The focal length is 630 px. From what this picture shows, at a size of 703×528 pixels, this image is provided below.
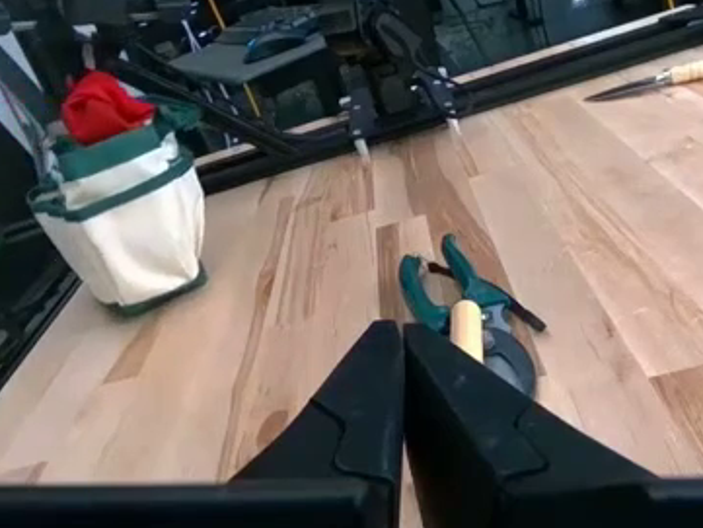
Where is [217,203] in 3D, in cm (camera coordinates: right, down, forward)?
(-15.7, -7.1, 73.4)

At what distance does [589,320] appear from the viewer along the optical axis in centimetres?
35.7

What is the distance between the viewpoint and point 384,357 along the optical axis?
89mm

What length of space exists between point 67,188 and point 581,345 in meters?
0.39

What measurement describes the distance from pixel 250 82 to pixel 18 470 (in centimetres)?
84.0

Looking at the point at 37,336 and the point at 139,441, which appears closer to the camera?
the point at 139,441

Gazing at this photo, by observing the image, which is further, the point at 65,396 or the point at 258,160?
the point at 258,160

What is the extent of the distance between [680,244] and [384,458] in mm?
386

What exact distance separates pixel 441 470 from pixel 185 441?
33.2 cm

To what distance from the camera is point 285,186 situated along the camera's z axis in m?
0.71

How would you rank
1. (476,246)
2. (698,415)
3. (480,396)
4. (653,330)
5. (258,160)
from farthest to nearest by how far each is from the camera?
(258,160)
(476,246)
(653,330)
(698,415)
(480,396)

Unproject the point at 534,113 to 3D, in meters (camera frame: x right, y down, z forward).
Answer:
(0.193, -0.158, 0.656)

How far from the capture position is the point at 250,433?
36.8 cm

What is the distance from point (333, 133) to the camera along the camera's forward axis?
762mm

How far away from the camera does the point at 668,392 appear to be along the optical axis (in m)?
0.30

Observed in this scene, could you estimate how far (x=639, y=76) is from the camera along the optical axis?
2.139 ft

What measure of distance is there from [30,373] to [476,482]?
537mm

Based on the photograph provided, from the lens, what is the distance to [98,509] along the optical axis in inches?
1.36

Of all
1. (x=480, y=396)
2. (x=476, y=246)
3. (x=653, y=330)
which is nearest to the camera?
(x=480, y=396)

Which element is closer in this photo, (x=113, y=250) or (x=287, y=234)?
(x=113, y=250)

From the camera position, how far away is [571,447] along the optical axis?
6.4 centimetres

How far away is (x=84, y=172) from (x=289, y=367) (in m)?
0.23

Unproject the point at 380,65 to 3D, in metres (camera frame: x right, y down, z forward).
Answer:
(0.033, -0.227, 0.709)
